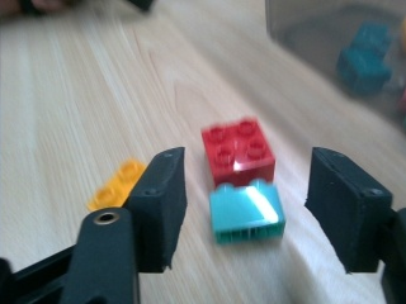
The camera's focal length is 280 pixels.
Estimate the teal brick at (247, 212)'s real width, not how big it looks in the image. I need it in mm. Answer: 31 mm
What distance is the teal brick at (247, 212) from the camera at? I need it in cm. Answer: 12.1 cm
